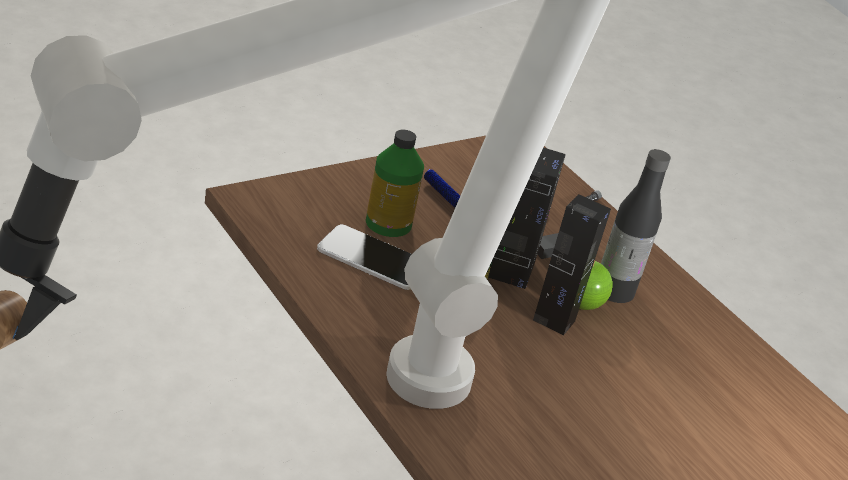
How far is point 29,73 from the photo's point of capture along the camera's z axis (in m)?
3.655

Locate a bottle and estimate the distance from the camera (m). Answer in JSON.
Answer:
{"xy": [635, 229], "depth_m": 1.683}

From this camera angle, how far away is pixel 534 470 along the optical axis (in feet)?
4.791

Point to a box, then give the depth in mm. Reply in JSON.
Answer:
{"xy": [571, 263], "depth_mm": 1614}

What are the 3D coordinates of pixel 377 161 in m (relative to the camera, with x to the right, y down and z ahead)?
(-0.066, -0.111, 1.746)

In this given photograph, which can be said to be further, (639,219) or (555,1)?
(639,219)

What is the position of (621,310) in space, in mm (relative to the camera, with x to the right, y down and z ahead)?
(278, 99, 1743)

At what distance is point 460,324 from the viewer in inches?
56.94

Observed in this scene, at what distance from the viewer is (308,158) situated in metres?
3.547

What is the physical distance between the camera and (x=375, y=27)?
3.848 feet

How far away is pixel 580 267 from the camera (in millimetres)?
1610

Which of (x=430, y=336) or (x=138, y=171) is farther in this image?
(x=138, y=171)

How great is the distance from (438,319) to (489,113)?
2572mm

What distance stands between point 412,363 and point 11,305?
50.1cm

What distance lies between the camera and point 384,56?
4130 millimetres

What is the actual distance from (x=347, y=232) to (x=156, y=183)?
1674 millimetres

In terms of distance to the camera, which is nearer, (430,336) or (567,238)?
(430,336)

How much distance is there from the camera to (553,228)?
188.0cm

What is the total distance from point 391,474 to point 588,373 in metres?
1.085
